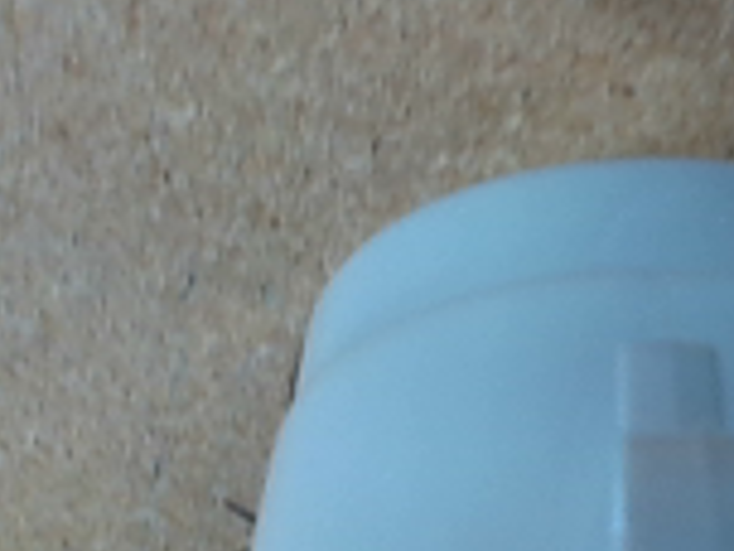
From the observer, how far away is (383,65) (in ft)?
0.747

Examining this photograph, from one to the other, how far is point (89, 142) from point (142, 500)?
100 millimetres

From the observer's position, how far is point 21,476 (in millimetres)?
309

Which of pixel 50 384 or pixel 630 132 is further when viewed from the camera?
pixel 50 384

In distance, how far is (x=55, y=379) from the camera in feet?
0.938

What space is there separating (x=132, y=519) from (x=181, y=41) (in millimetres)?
130

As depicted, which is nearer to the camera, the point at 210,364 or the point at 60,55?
the point at 60,55

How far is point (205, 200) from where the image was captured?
25.0 centimetres

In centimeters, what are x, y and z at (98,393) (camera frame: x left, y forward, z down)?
(5.0, 28.9, 2.2)

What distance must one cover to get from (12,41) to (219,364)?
8.0 cm

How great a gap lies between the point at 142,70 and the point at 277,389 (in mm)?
81

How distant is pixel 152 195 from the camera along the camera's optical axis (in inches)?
9.82

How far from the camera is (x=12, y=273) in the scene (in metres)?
0.264

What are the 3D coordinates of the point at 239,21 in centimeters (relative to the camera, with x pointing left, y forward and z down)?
(1.9, 22.2, -3.8)

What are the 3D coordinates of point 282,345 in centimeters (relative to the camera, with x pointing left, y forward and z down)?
(1.5, 27.9, 1.3)

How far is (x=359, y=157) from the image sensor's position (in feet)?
0.795

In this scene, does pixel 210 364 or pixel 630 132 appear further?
pixel 210 364

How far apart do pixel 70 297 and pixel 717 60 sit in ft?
0.395

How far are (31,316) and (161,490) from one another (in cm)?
5.8

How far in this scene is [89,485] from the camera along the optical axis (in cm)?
31.2

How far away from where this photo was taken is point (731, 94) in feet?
0.756
